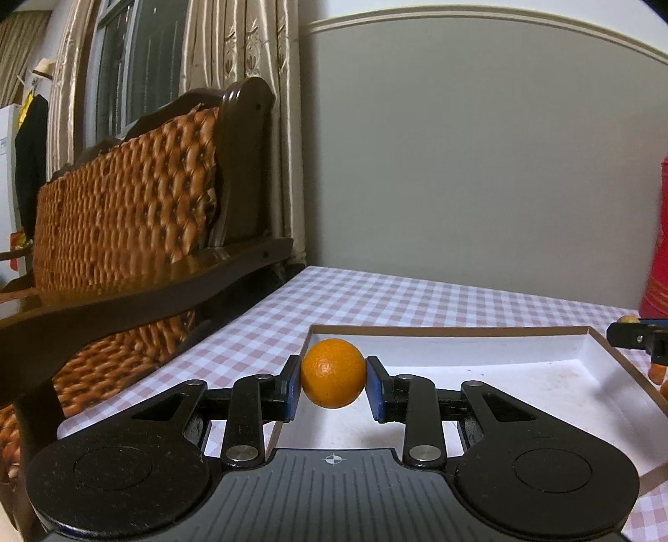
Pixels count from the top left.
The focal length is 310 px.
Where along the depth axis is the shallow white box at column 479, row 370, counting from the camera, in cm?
29.3
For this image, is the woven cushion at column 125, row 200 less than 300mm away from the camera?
No.
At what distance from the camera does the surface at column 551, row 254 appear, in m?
0.483
